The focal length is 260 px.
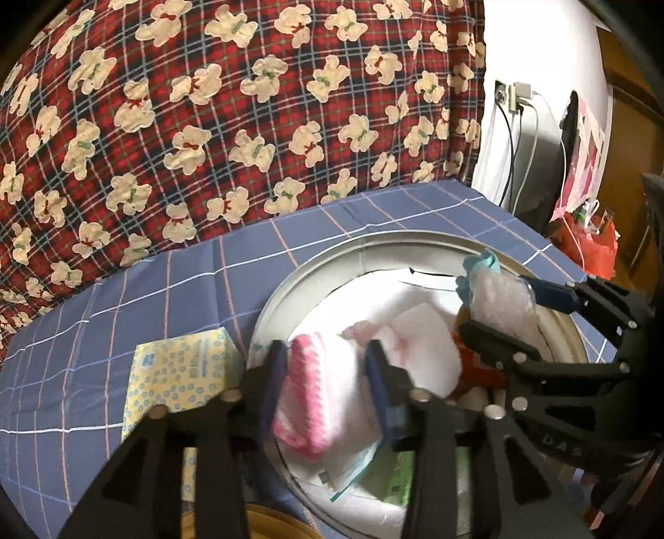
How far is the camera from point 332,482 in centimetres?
11.0

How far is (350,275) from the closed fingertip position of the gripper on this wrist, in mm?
140

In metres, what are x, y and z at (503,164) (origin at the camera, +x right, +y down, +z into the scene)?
(0.551, -0.367, 0.578)

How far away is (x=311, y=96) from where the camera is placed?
0.314 metres

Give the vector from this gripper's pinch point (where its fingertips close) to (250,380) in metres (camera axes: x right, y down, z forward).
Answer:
(-0.029, 0.003, -0.040)

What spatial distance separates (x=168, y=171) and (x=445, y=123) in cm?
54.9

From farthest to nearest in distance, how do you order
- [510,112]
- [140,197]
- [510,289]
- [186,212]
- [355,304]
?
[510,112] → [186,212] → [140,197] → [355,304] → [510,289]

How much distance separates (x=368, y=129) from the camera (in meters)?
0.385

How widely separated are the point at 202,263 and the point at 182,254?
0.053m

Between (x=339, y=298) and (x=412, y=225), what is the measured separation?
0.670 feet

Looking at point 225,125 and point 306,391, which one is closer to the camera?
point 306,391

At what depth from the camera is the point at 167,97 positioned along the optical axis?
8.38 inches

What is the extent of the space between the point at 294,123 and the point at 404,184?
0.270m

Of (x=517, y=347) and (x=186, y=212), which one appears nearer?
(x=517, y=347)

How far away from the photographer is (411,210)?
0.413 metres

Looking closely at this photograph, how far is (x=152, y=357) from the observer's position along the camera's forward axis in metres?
0.160

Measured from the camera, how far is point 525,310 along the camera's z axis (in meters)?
0.120

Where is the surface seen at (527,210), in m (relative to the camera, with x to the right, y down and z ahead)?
(0.782, -0.284, 0.717)

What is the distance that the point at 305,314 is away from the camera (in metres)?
0.238

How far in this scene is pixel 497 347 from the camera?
10.6 cm

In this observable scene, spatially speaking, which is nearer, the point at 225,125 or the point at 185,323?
the point at 185,323

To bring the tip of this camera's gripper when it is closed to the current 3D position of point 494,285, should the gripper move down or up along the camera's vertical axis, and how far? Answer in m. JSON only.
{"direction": "up", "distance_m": 0.034}

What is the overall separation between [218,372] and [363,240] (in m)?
0.173

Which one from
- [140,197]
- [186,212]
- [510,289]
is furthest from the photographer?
[186,212]

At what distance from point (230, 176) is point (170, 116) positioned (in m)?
0.139

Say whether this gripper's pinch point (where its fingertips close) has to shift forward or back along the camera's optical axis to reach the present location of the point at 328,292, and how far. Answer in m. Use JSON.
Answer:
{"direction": "forward", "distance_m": 0.124}

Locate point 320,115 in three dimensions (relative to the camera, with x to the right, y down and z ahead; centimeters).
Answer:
(-0.7, -26.7, 34.1)
